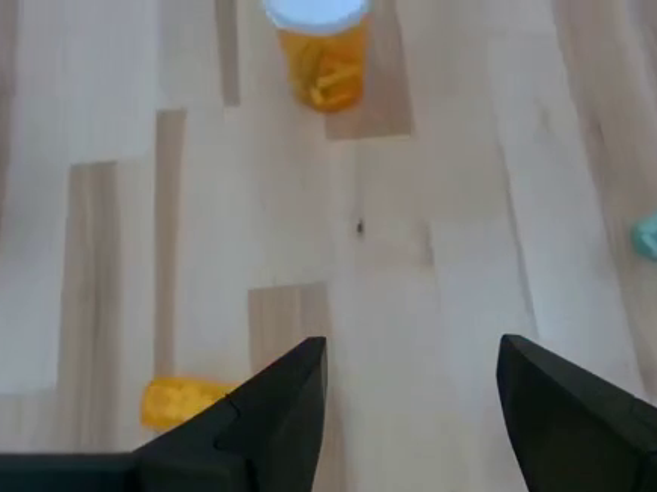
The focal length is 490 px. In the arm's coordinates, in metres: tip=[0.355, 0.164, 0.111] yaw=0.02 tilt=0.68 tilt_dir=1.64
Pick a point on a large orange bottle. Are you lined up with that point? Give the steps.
Large orange bottle: pixel (317, 44)
Going straight down, the gripper lands at: (403, 395)
Gap right in the image: about -0.035 m
Gap up in the image: about 0.142 m
Image right, in the arm's axes = (cos(yaw), sin(yaw)) = (cos(0.02), sin(0.02)) = (1.000, 0.020)
Image up, in the arm's axes = (-sin(yaw), cos(yaw)) = (-0.020, 1.000)
Move = gap right * image right + gap up * image up = -0.035 * (1.000, 0.020) + 0.142 * (-0.020, 1.000) = (-0.038, 0.141) m
New position = tip + move = (0.355, 0.164) + (-0.038, 0.141) = (0.317, 0.305) m
Length of the move = sqrt((-0.038)^2 + 0.141^2) = 0.146 m
Lined up (within 0.02 m)? 0.146 >= 0.02, so no
